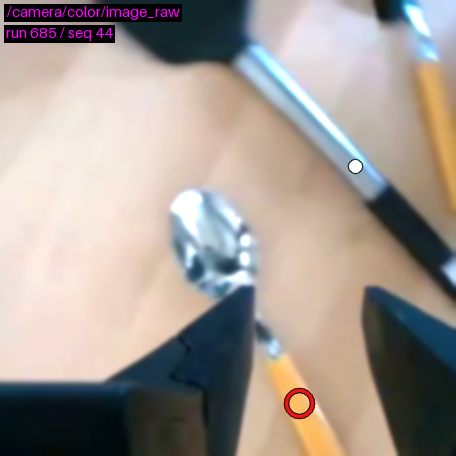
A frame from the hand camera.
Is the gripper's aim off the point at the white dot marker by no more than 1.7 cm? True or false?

False.

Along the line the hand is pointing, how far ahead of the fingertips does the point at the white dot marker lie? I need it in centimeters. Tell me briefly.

Roughly 13.9 cm ahead of the tips.

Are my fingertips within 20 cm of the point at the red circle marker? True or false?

True.

